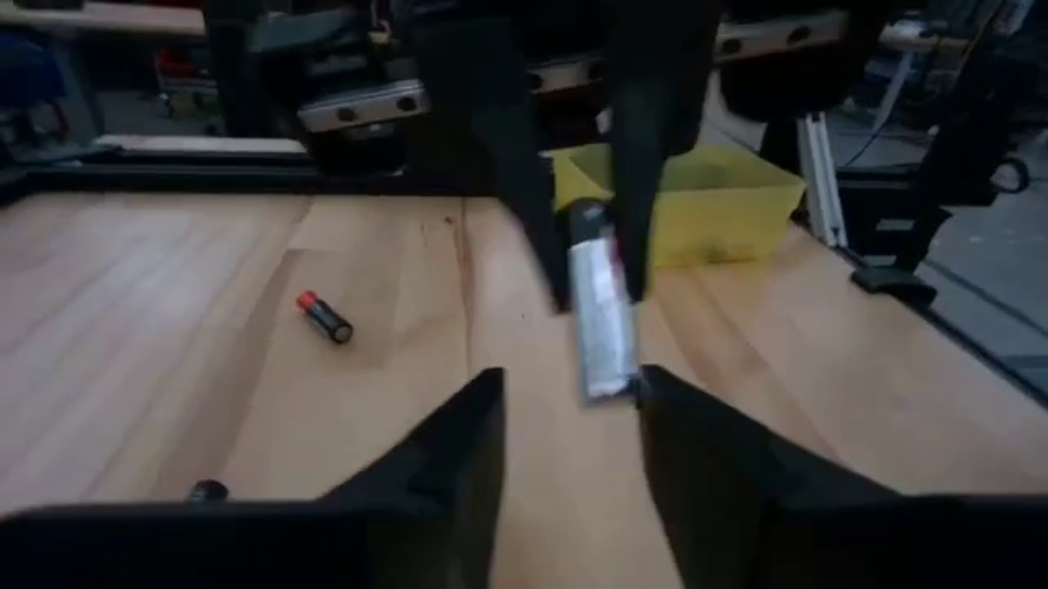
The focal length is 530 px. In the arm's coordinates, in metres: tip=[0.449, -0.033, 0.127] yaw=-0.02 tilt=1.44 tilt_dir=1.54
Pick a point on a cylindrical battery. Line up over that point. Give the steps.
Cylindrical battery: at (609, 367)
Where the gripper would land: (576, 391)
Gap right in the picture: about 0.006 m
Gap up in the picture: about 0.001 m
Picture right, in the arm's axes = (cos(yaw), sin(yaw)) = (cos(-0.02), sin(-0.02)) = (1.000, -0.020)
Picture up, in the arm's axes = (-sin(yaw), cos(yaw)) = (0.020, 1.000)
Move = gap right * picture right + gap up * picture up = 0.006 * (1.000, -0.020) + 0.001 * (0.020, 1.000) = (0.006, 0.001) m
Goal = tip + move = (0.449, -0.033) + (0.006, 0.001) = (0.455, -0.032) m
Distance to move = sqrt(0.006^2 + 0.001^2) = 0.006 m
Lined up before moving (within 0.02 m)? 0.006 < 0.02, so yes
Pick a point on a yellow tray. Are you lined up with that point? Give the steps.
Yellow tray: at (729, 197)
Where the gripper would land: (576, 391)
Gap right in the picture: about 0.150 m
Gap up in the picture: about 0.312 m
Picture right, in the arm's axes = (cos(yaw), sin(yaw)) = (cos(-0.02), sin(-0.02)) = (1.000, -0.020)
Picture up, in the arm's axes = (-sin(yaw), cos(yaw)) = (0.020, 1.000)
Move = gap right * picture right + gap up * picture up = 0.150 * (1.000, -0.020) + 0.312 * (0.020, 1.000) = (0.156, 0.309) m
Goal = tip + move = (0.449, -0.033) + (0.156, 0.309) = (0.605, 0.276) m
Distance to move = sqrt(0.156^2 + 0.309^2) = 0.346 m
Lined up (within 0.02 m)? 0.346 >= 0.02, so no
